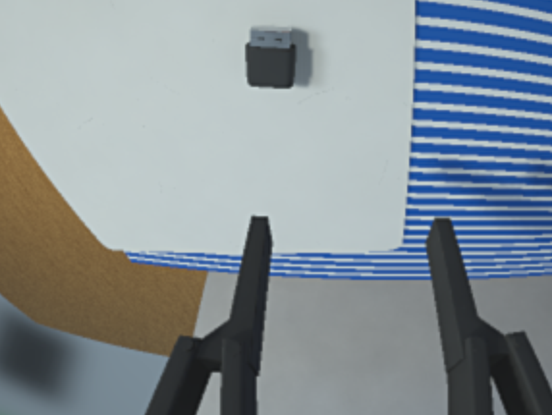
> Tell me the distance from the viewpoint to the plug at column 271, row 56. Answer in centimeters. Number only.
17.3
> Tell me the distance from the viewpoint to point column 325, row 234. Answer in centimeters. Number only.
30.0
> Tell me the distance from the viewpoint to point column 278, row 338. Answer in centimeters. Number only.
59.6
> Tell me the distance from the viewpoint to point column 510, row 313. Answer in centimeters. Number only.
55.8
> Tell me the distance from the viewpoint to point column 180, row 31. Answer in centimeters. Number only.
17.8
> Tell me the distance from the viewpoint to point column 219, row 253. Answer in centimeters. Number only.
34.9
